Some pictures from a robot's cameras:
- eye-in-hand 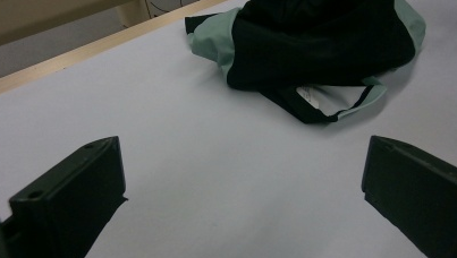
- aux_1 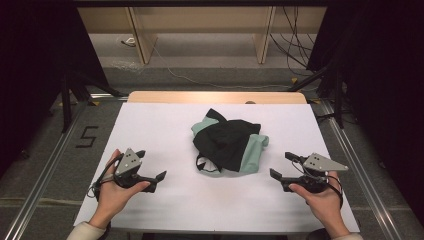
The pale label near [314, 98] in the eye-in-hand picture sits 250 millimetres from the camera.
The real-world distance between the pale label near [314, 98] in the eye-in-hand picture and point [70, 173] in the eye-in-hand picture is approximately 230 millimetres.
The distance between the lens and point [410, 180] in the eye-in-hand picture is 74 millimetres.
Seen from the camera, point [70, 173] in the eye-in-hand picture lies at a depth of 64 millimetres.
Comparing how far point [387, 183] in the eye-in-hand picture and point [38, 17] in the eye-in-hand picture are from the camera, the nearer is point [387, 183] in the eye-in-hand picture.
